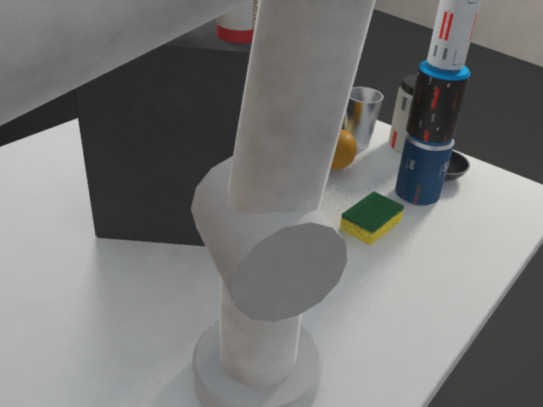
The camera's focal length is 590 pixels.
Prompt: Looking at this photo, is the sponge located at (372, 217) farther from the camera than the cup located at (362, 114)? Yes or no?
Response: no

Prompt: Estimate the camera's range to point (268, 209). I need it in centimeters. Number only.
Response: 46.8

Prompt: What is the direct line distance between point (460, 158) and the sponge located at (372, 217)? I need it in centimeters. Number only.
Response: 26.9

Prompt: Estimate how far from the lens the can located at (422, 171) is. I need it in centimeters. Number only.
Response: 89.2

